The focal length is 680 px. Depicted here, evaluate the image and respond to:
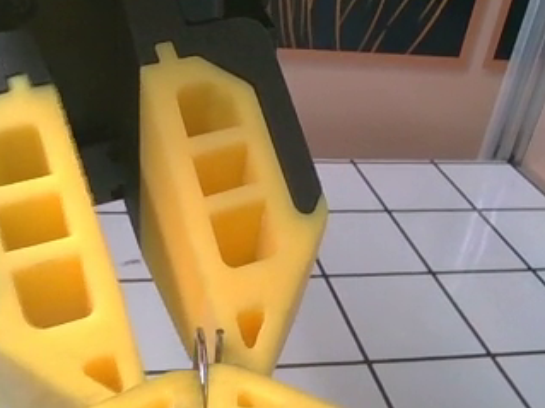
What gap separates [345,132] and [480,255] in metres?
0.238

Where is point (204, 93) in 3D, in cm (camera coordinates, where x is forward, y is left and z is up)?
(12.4, 1.3, 2.1)

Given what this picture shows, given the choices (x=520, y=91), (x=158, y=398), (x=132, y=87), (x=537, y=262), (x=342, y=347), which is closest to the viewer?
(x=158, y=398)

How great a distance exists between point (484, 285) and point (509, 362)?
95mm

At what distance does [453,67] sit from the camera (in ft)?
2.716

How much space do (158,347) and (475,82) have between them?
21.65 inches

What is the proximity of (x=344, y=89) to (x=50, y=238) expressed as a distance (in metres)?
0.713

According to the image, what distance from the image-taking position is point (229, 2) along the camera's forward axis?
0.515ft

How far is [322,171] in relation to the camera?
2.476 feet

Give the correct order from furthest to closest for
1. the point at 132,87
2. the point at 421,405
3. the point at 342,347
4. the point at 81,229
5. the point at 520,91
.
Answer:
the point at 520,91
the point at 342,347
the point at 421,405
the point at 132,87
the point at 81,229

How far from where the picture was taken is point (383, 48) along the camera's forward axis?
2.587 ft

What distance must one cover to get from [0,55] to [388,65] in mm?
722

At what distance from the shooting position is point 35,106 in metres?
0.111

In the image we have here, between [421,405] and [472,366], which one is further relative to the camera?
[472,366]

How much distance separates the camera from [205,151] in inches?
4.65

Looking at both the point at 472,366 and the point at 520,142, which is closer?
the point at 472,366

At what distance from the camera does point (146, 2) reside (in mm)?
127

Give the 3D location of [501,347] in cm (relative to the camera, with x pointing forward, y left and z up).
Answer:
(55.2, -17.5, -11.0)

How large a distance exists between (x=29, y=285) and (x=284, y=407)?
1.86 inches

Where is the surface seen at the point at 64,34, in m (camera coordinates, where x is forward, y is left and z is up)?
(0.131, 0.042, 0.034)

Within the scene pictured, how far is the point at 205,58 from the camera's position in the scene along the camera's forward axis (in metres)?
0.125

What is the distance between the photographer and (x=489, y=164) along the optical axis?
2.737ft
